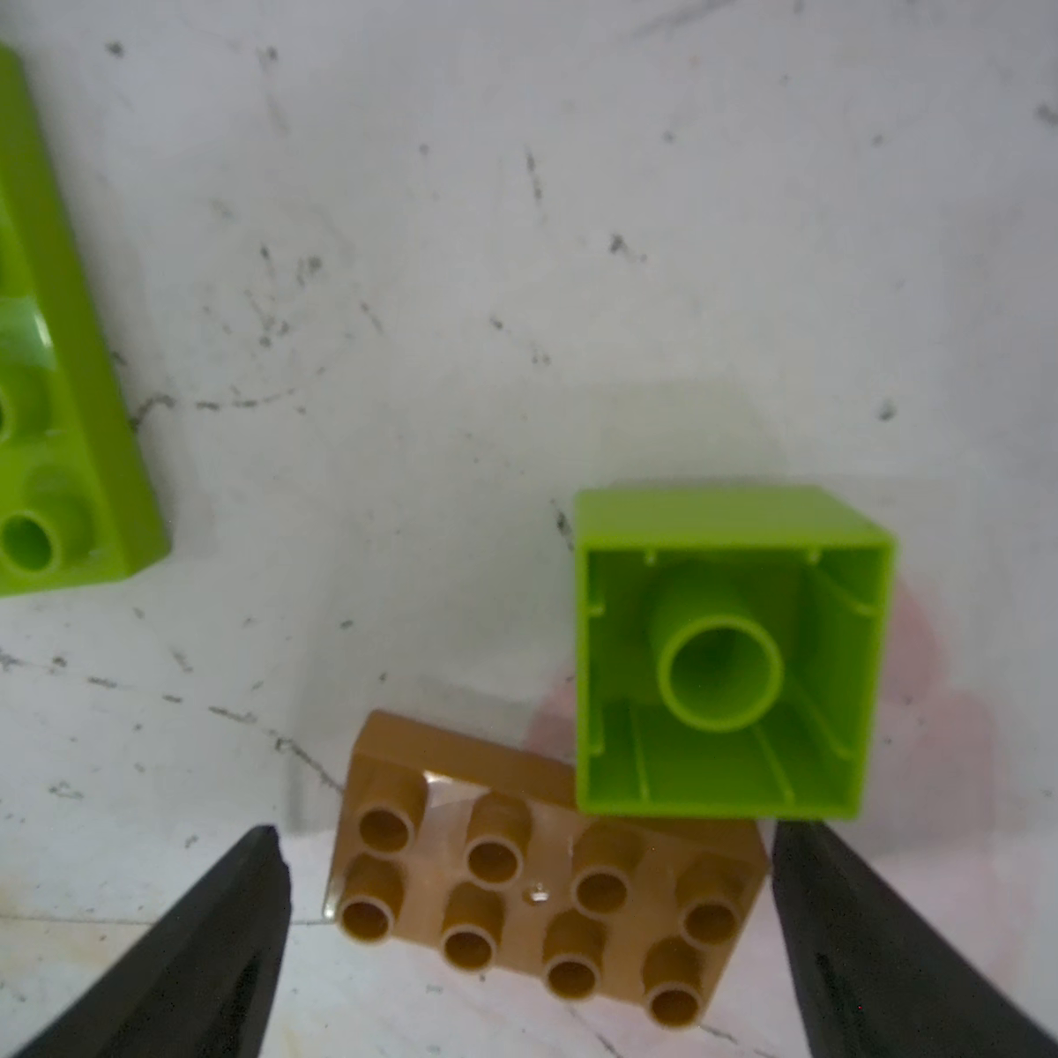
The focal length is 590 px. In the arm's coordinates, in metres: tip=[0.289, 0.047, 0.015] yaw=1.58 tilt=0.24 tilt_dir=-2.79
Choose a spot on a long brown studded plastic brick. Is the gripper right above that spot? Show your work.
Long brown studded plastic brick: at (476, 868)
Going straight down, the gripper lands at: (528, 855)
Error right in the picture ≈ -0.007 m
Error up in the picture ≈ 0.003 m
Picture right, in the arm's axes = (cos(yaw), sin(yaw)) = (cos(1.58), sin(1.58)) = (-0.009, 1.000)
Picture up, in the arm's axes = (-sin(yaw), cos(yaw)) = (-1.000, -0.009)
Move = error right × picture right + error up × picture up = -0.007 × (-0.009, 1.000) + 0.003 × (-1.000, -0.009) = (-0.003, -0.007) m
New position = tip + move = (0.289, 0.047) + (-0.003, -0.007) = (0.286, 0.040) m
Distance to move = √((-0.003)² + (-0.007)²) = 0.008 m
Lined up (within 0.02 m)? 0.008 < 0.02, so yes
